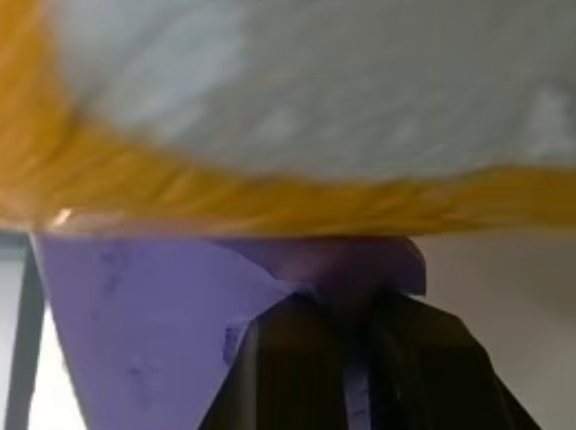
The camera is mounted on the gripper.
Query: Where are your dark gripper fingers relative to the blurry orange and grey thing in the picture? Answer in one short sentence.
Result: The dark gripper fingers are below the blurry orange and grey thing in the picture.
Query: What distance is the purple sheet at (144, 349) from the camera at? Answer in a sentence.
Result: I'd estimate 126 mm.
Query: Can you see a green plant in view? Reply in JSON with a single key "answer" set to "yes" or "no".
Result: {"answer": "no"}
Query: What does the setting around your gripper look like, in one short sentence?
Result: There is a flat purple surface on the left, a plain greyish area on the right, and a bright patch at the left edge.
